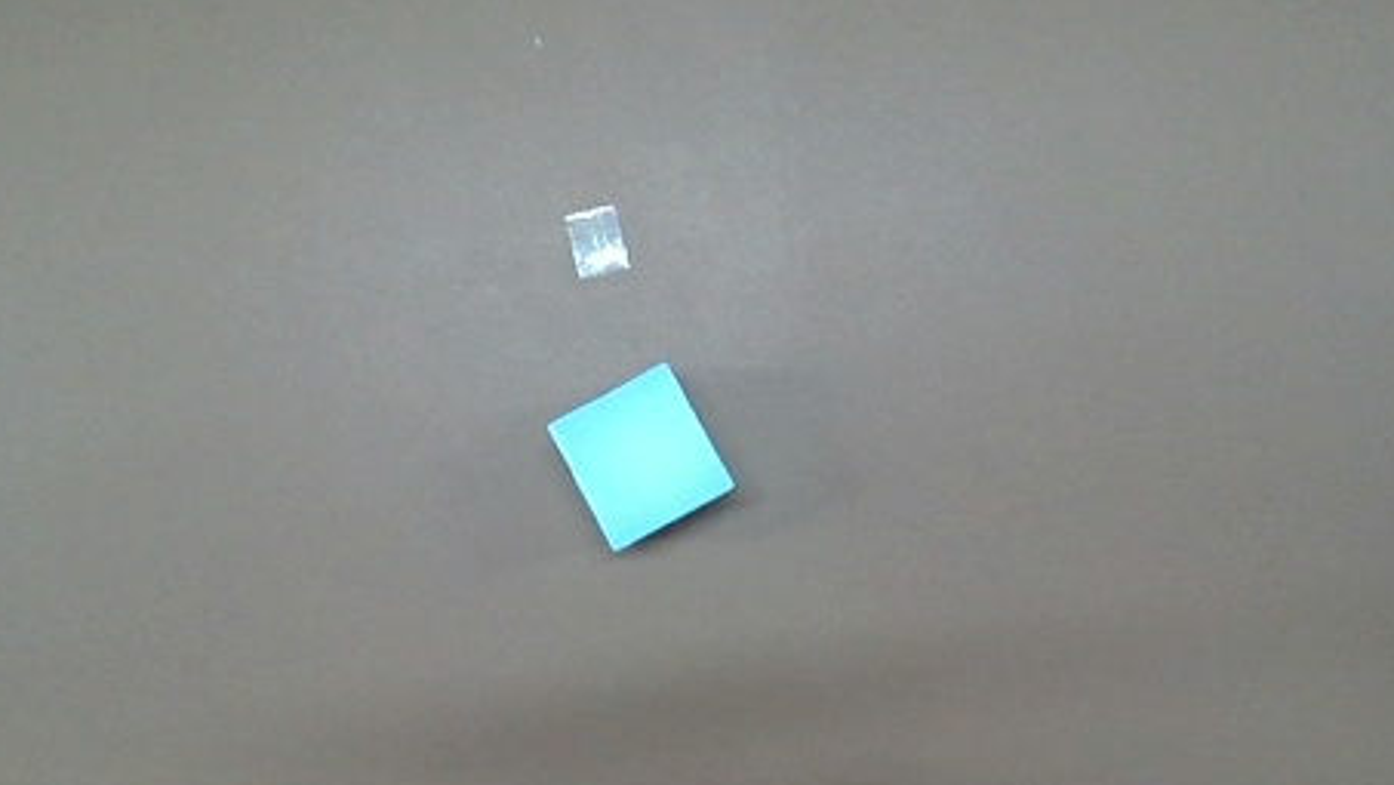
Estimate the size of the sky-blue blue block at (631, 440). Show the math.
True size ~ 6.6 cm
Endpoints: (606, 393), (676, 522)
Size in the image = sqrt((676 - 606)**2 + (522 - 393)**2) = 147 px
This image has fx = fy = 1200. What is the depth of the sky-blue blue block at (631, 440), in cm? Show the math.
Distance = focal length * true size / size in the image = 1200 * 6.6 / 147 = 53.9 cm
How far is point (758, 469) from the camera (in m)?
0.57
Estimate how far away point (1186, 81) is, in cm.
54.0
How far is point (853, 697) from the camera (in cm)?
58.1
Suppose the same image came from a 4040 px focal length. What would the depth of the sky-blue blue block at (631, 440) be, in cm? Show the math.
Distance = focal length * true size / size in the image = 4040 * 6.6 / 147 = 181.4 cm
